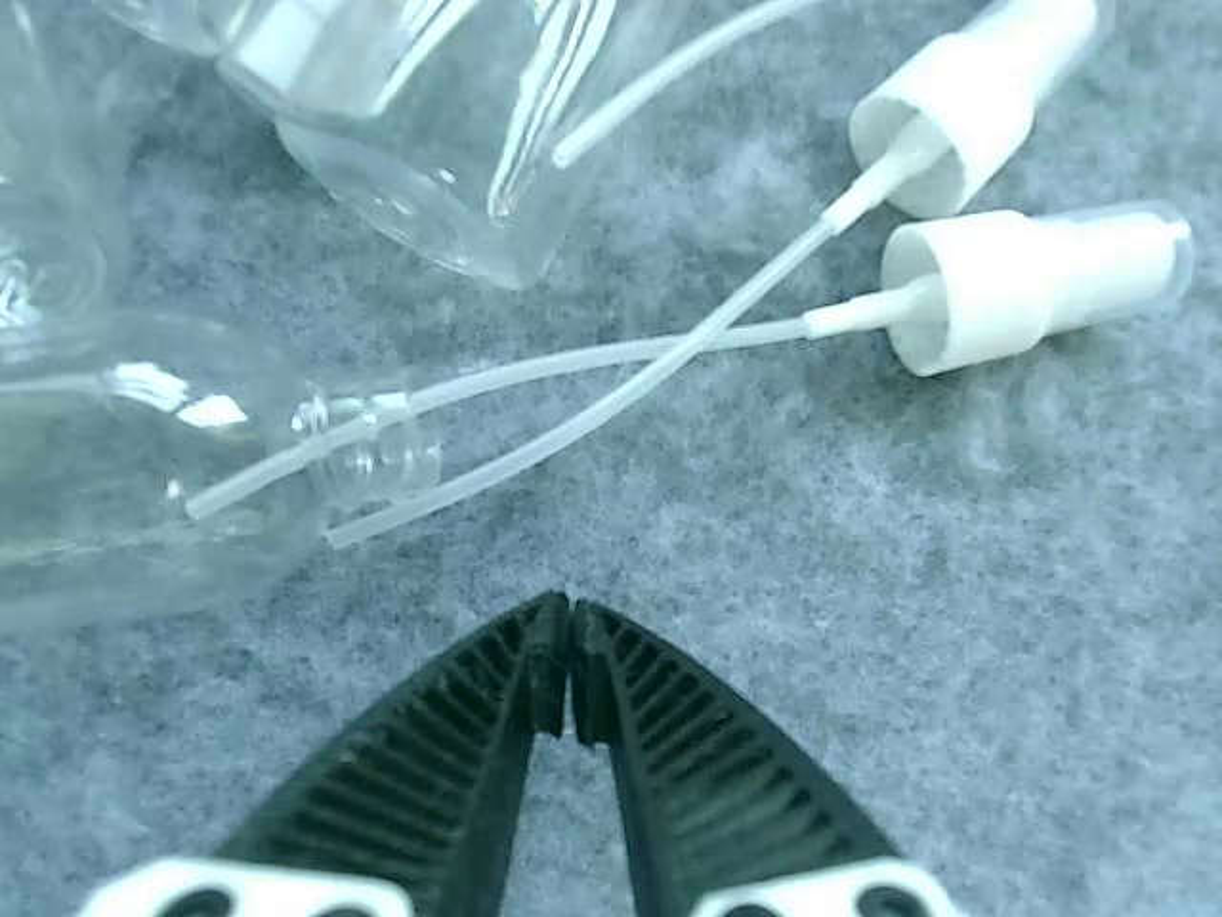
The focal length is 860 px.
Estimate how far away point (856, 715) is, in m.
0.134
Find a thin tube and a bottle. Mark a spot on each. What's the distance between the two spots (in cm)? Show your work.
Thin tube: pixel (646, 86), depth ≈ 14.9 cm
Bottle: pixel (134, 409), depth ≈ 14.0 cm
Difference in the image plane ≈ 10.0 cm
Depth difference = 14.9 - 14.0 = 0.9 cm
Total distance = √(difference in the image plane² + depth difference²) = √(10.0² + 0.9²) = 10.0 cm
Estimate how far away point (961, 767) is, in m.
0.133
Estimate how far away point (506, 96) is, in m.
0.149
